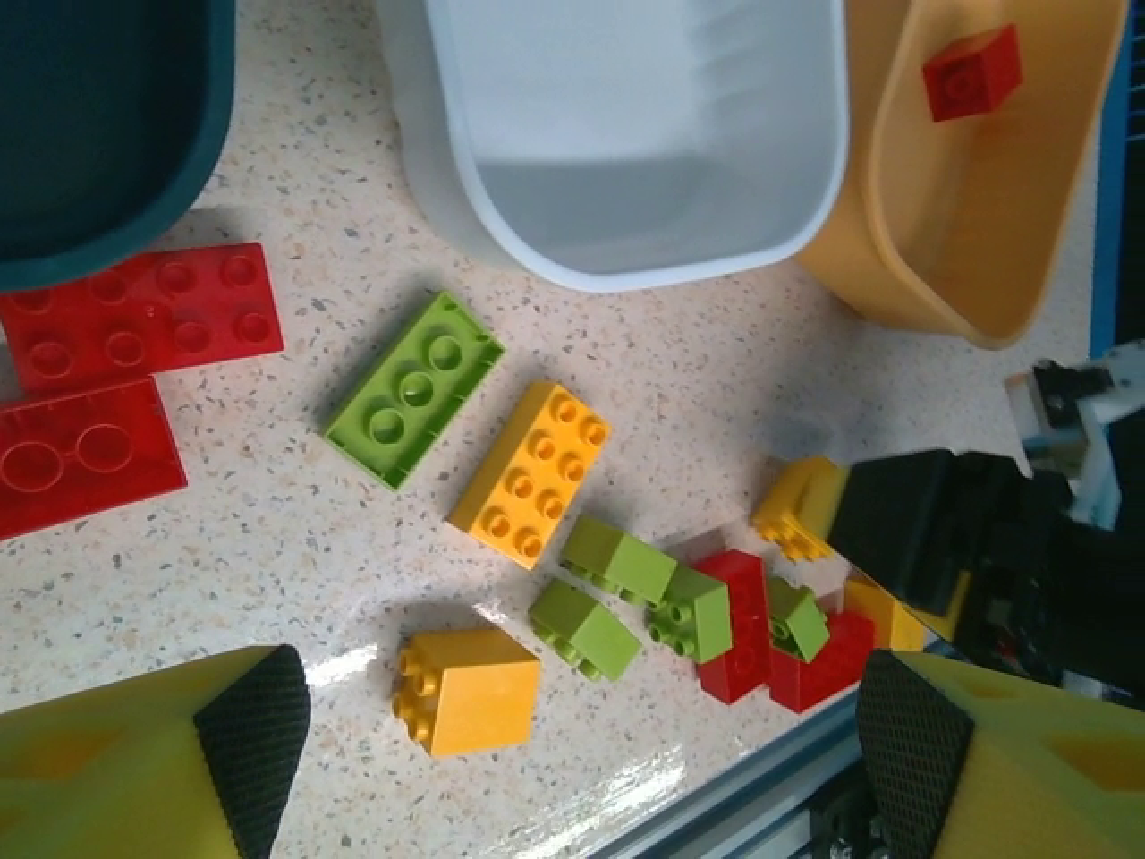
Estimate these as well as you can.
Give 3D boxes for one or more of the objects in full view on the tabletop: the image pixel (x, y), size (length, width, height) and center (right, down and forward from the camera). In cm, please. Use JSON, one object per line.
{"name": "yellow toy brick", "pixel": [462, 691], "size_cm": [4.4, 3.5, 3.2], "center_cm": [-4.1, 9.2, 25.2]}
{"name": "yellow toy brick", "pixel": [532, 473], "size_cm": [6.2, 3.4, 2.3], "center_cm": [-1.7, 1.6, 26.3]}

